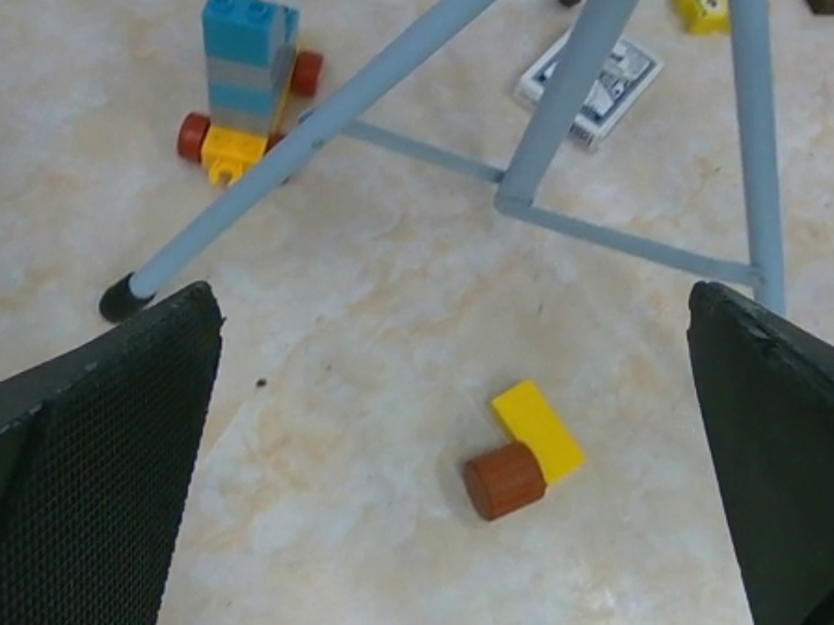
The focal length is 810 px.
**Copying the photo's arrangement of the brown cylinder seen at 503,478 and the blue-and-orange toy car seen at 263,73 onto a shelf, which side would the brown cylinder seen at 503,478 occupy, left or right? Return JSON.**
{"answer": "right"}

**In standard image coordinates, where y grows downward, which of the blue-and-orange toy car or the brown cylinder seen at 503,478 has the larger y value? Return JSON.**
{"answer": "the brown cylinder"}

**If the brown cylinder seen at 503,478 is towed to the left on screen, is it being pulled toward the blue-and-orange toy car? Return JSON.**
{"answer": "yes"}

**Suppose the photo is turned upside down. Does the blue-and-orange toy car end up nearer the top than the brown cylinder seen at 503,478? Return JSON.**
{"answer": "no"}

